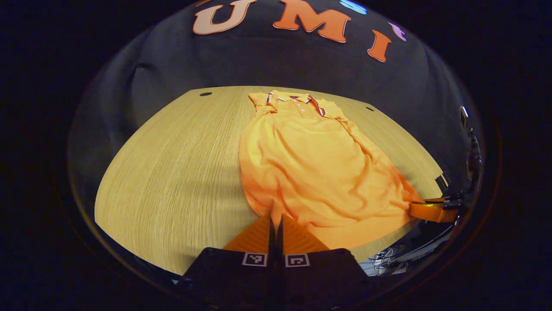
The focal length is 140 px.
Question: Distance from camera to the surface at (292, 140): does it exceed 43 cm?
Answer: nope

